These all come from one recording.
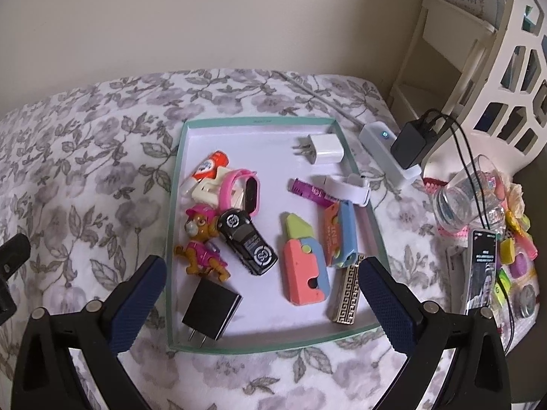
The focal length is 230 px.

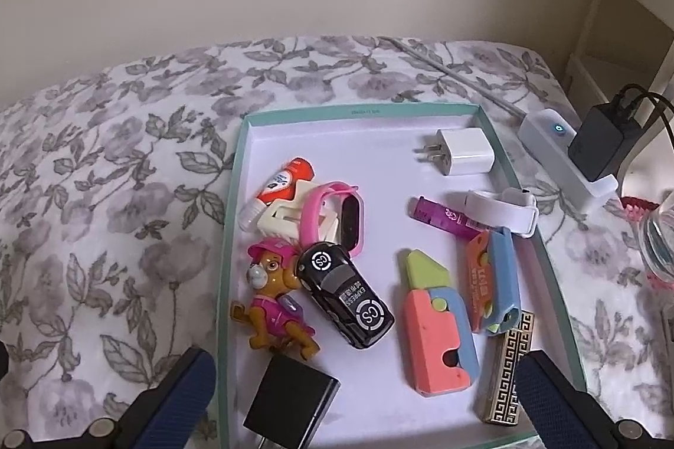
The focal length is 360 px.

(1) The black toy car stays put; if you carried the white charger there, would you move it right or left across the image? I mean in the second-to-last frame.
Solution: left
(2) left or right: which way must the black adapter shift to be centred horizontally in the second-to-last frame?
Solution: left
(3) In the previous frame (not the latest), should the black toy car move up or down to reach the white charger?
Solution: up
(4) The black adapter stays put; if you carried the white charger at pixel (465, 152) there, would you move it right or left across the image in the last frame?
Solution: right
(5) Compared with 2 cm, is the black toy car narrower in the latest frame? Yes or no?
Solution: no
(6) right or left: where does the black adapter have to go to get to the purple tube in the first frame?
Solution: left
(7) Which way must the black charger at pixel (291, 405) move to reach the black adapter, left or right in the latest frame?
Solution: right
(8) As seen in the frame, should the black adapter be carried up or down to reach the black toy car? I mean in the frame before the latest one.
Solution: down
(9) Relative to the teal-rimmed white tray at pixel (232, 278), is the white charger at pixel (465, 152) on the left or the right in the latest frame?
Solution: right
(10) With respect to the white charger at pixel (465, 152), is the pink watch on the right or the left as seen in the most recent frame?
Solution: left
